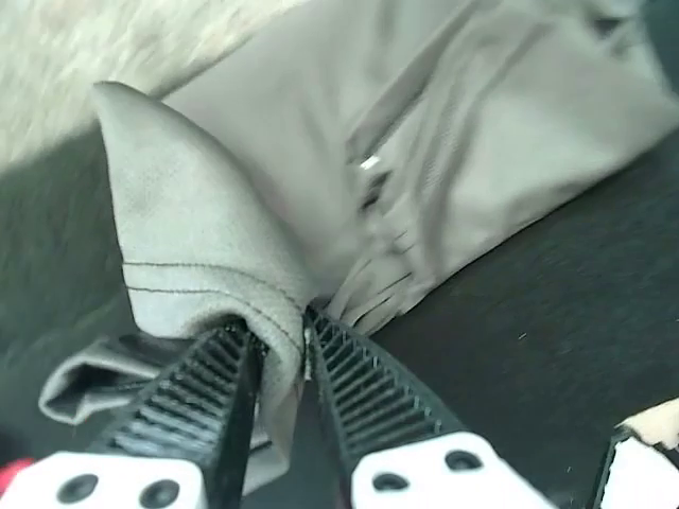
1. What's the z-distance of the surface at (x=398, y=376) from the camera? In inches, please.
3.9
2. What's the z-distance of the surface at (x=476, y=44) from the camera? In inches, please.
7.7
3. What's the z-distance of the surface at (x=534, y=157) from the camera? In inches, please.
7.9
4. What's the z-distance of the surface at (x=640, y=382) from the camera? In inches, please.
9.7
